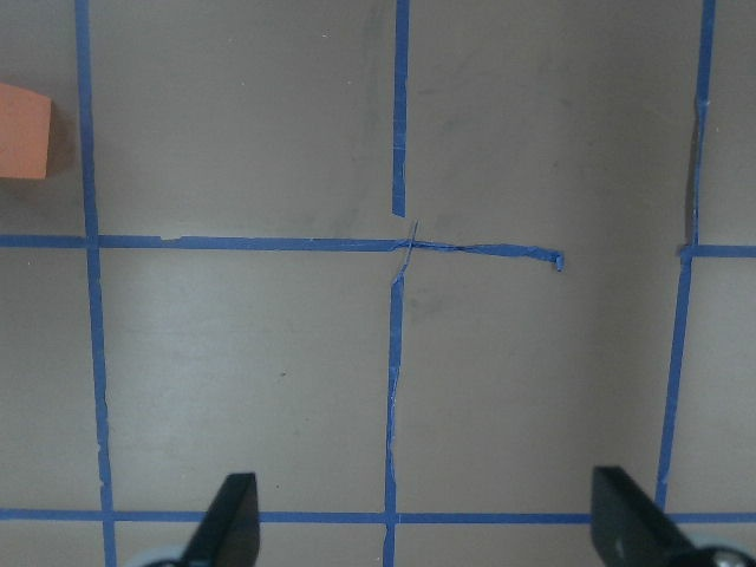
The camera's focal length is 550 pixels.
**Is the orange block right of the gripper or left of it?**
Hmm, left.

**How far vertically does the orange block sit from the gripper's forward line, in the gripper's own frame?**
Move 159 millimeters up.

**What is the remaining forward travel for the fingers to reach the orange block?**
Roughly 243 millimeters.

